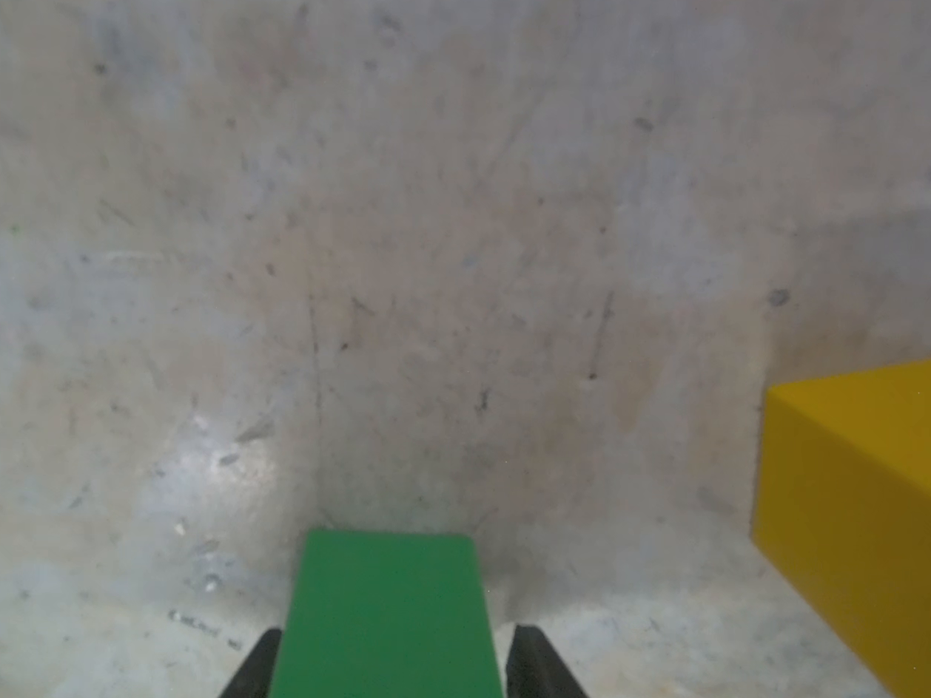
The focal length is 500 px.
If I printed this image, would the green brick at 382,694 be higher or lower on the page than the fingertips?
Lower.
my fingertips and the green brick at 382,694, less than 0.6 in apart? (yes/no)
No.
